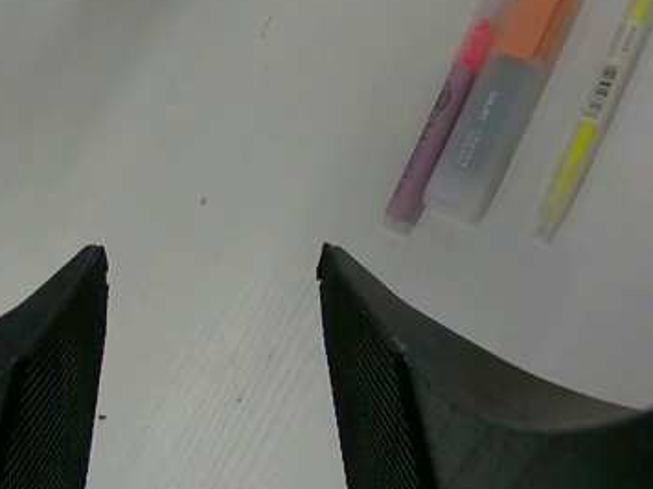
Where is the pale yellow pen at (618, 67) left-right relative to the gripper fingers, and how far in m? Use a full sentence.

The side-to-side move that centers the gripper on the pale yellow pen at (618, 67) is 0.169 m to the right.

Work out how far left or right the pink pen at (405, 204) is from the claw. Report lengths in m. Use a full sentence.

The side-to-side move that centers the gripper on the pink pen at (405, 204) is 0.084 m to the right.

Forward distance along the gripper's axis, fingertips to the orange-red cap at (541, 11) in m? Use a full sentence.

Looking down the gripper's axis, the fingertips are behind the orange-red cap at (541, 11) by 0.168 m.

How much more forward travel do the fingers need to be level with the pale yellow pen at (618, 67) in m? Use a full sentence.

Counting only the direction the gripper points, the pale yellow pen at (618, 67) is ahead of the jaw tips by 0.143 m.

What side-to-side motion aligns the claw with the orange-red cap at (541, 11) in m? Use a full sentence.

In the left-right direction, the orange-red cap at (541, 11) is displaced from the claw by 0.141 m to the right.

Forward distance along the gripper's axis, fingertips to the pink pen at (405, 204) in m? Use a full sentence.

The fingertips would draw level with the pink pen at (405, 204) after a forward move of 0.110 m.

